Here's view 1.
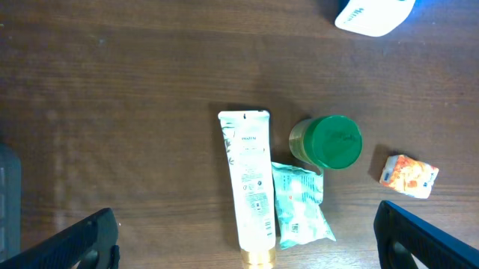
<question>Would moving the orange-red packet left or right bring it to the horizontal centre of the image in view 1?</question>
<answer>Left.</answer>
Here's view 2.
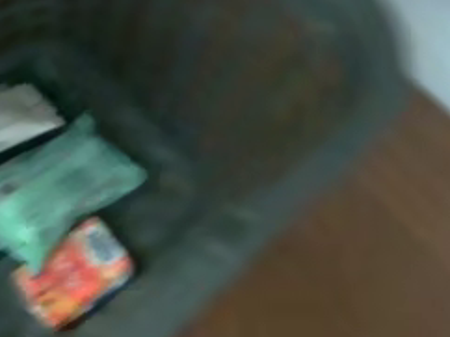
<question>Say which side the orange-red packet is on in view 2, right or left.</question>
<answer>Left.</answer>
